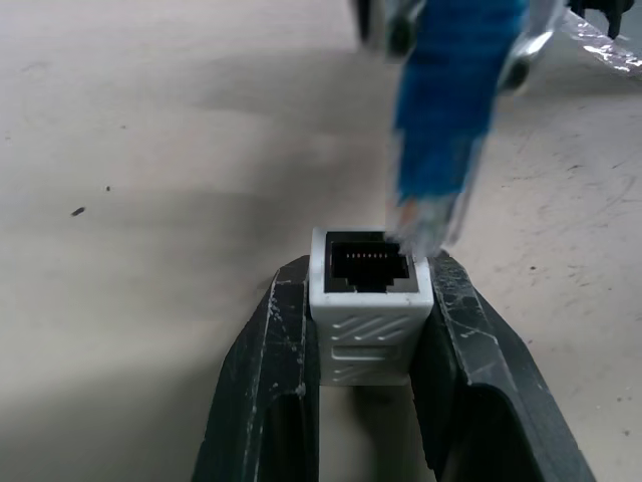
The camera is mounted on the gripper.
Prompt: Would you mind estimating how wide the white coupler located at <368, 301> is? Roughly is fine. Reply in plain English.
Response: The white coupler located at <368, 301>: about 2 cm.

